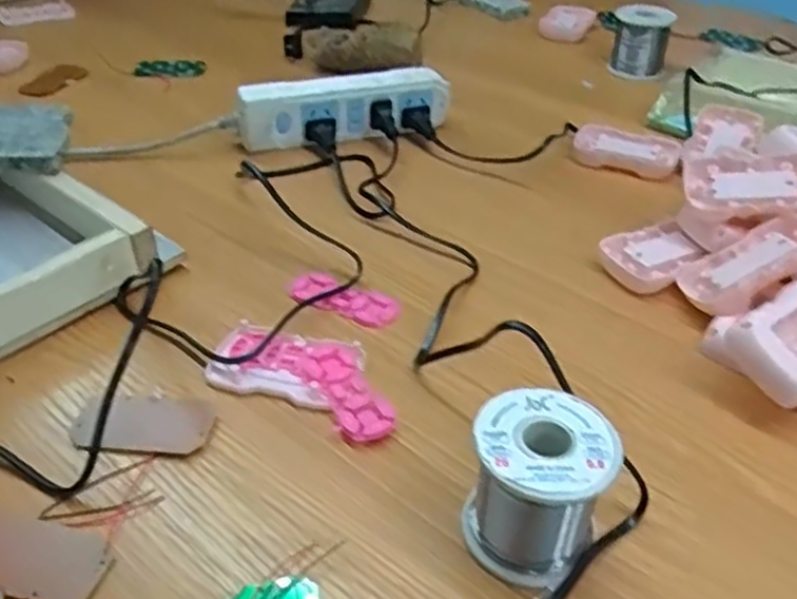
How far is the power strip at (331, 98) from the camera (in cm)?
68.3
